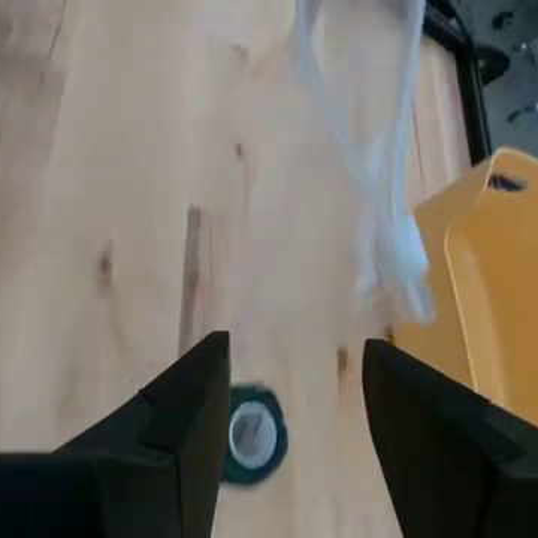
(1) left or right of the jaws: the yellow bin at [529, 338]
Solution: Right
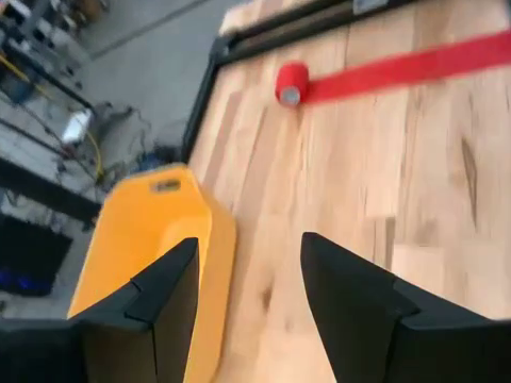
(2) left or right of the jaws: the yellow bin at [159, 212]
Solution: Left
